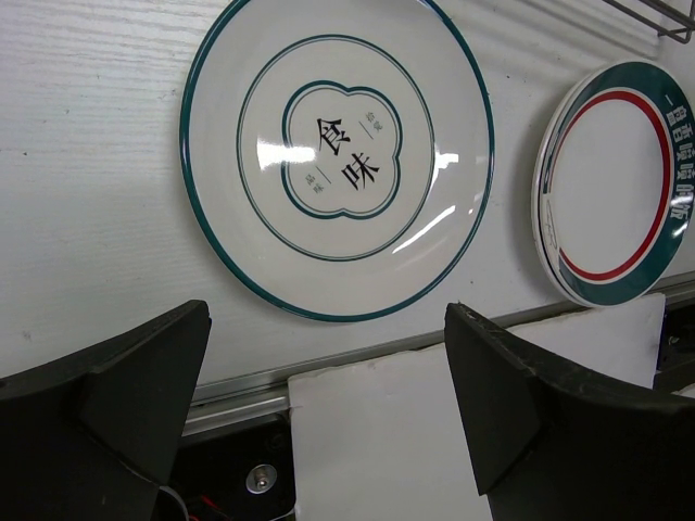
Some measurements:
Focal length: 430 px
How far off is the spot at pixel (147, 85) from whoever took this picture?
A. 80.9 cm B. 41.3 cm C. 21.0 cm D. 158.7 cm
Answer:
C
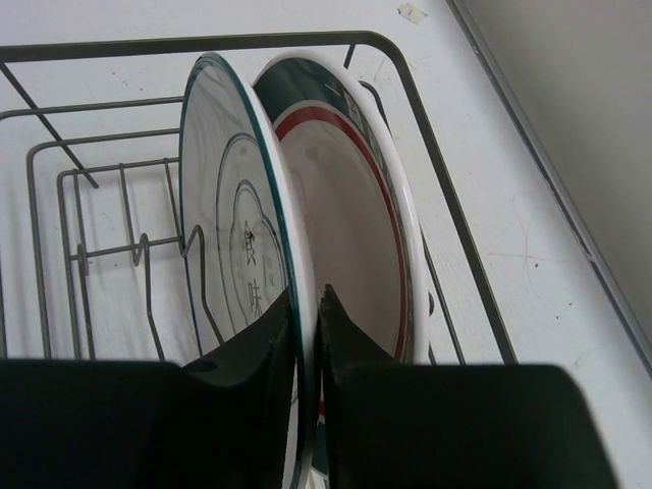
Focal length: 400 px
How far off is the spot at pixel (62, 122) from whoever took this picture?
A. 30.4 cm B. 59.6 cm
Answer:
A
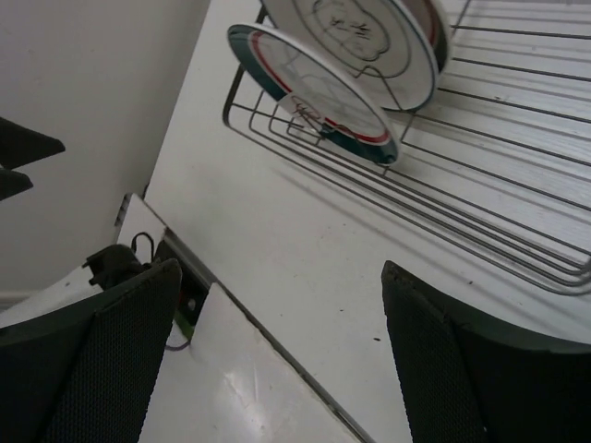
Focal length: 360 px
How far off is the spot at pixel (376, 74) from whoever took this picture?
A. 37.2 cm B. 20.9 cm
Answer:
A
